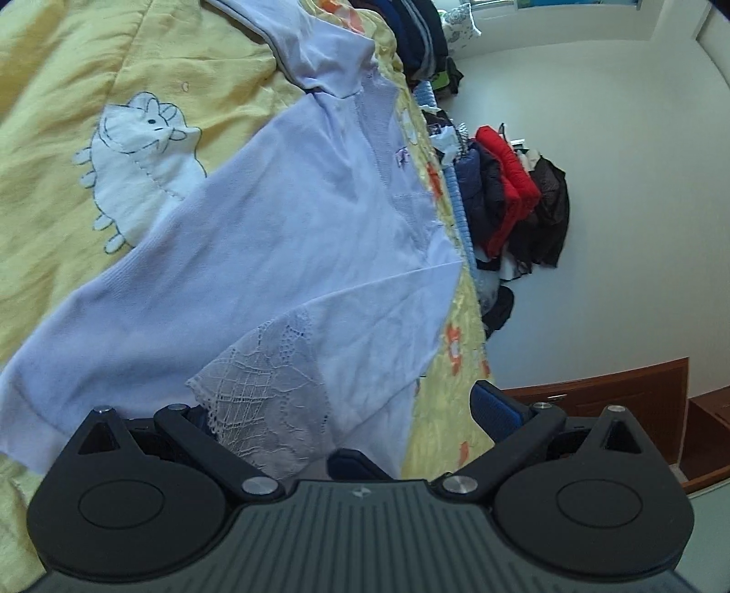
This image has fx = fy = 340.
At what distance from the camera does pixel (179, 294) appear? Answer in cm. About 11.5 cm.
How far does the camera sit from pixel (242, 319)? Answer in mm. It's about 147 mm away.
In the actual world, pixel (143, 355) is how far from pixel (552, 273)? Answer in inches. The distance is about 96.7 in.
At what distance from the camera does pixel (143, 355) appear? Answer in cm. Roughly 9.7 cm from the viewpoint.
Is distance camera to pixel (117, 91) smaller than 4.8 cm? No.
